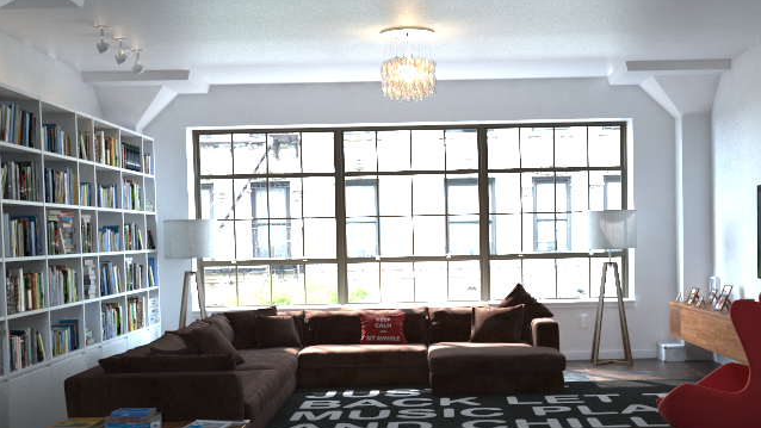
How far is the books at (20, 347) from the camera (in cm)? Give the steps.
Edges: (18, 329), (21, 369)
Physical size: about 27.2 cm
Apparent size = sqrt((21 - 18)^2 + (369 - 329)^2) = 40 px
Focal length: about 1060 px
Distance from the camera = focal length * physical size / apparent size = 1060 * 27.2 / 40 = 720.8 cm
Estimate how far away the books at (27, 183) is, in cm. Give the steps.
Edges: (28, 162), (29, 201)
Physical size: about 27.5 cm
Apparent size = sqrt((29 - 28)^2 + (201 - 162)^2) = 39 px
Distance from the camera = focal length * physical size / apparent size = 1060 * 27.5 / 39 = 747.4 cm
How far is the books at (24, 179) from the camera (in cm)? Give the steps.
Edges: (25, 162), (27, 200)
Physical size: about 27.0 cm
Apparent size = sqrt((27 - 25)^2 + (200 - 162)^2) = 38 px
Distance from the camera = focal length * physical size / apparent size = 1060 * 27.0 / 38 = 753.2 cm
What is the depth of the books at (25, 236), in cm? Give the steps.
Edges: (25, 216), (25, 256)
Physical size: about 28.3 cm
Apparent size = 256 - 216 = 40 px
Distance from the camera = focal length * physical size / apparent size = 1060 * 28.3 / 40 = 750.0 cm
